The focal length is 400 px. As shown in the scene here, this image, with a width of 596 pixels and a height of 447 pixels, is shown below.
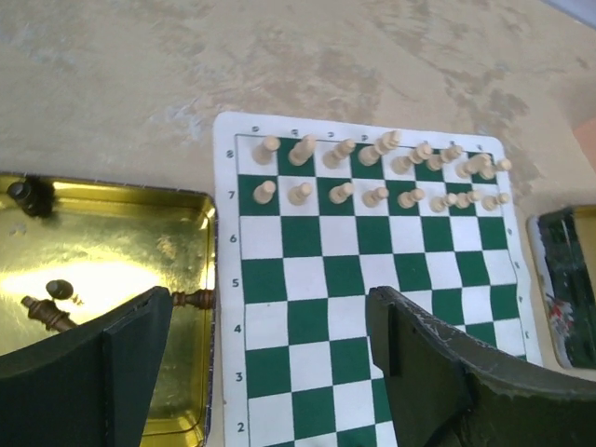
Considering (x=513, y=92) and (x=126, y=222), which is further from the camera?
(x=513, y=92)

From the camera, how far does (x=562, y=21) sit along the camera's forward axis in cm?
56.5

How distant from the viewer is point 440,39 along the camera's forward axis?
472 mm

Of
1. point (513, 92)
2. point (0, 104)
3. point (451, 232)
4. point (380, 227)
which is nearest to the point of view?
point (0, 104)

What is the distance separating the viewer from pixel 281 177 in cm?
36.1

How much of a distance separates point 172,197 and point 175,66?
13.6 cm

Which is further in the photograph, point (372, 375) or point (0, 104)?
point (372, 375)

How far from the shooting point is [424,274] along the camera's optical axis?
15.39 inches

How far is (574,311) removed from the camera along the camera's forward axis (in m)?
0.41

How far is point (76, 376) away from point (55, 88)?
1.018 feet

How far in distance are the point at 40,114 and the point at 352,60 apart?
0.29 meters

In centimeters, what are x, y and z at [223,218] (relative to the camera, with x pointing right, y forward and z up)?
(-6.3, 33.5, 0.4)

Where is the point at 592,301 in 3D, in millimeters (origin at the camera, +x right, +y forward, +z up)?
(289, 390, -76)

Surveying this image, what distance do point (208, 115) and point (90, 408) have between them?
0.994 feet

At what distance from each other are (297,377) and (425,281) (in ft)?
0.51

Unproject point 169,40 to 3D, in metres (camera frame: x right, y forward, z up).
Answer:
(-0.114, 0.354, 0.162)

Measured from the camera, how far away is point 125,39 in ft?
1.12

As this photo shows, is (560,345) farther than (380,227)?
Yes

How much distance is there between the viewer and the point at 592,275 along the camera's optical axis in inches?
18.51

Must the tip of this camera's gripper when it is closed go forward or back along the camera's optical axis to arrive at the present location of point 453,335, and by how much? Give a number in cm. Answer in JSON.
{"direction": "back", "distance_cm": 4.9}

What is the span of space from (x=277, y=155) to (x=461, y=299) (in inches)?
9.12

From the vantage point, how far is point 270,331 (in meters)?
0.33

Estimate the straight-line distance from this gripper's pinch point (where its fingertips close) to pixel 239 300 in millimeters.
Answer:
184

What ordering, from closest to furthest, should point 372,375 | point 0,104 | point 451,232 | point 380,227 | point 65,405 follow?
1. point 65,405
2. point 0,104
3. point 372,375
4. point 380,227
5. point 451,232

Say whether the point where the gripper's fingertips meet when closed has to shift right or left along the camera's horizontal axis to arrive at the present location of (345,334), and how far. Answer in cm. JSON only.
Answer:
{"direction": "right", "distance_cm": 5.1}

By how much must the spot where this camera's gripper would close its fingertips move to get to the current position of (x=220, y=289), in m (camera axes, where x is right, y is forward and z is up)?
(-0.054, 0.173, -0.026)

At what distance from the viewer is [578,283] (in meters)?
0.40
